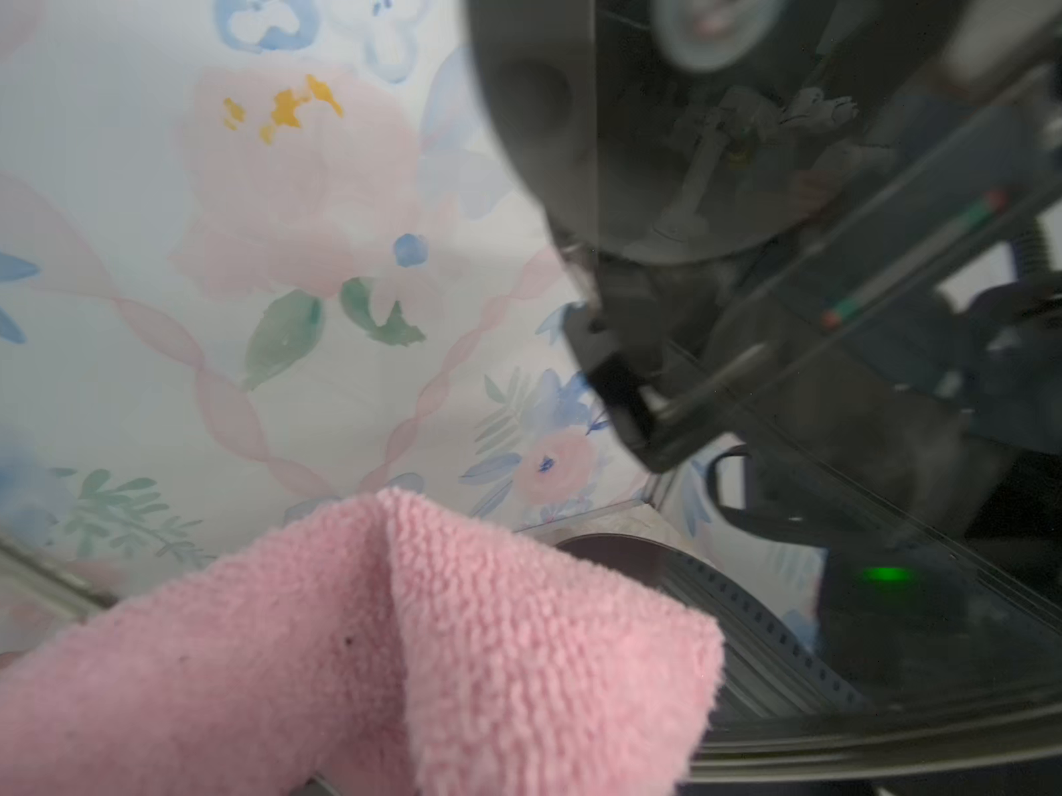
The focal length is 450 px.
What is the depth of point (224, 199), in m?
0.309
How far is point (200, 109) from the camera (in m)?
0.283
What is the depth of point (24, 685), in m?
0.065
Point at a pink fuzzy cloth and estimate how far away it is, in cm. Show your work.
Position in the image: (188, 703)
Endpoints: (48, 643), (721, 643)
Size in the image = 721 − 48 = 673 px
True size ≈ 10.5 cm
Distance = focal length × true size / size in the image = 450 × 10.5 / 673 = 7.0 cm
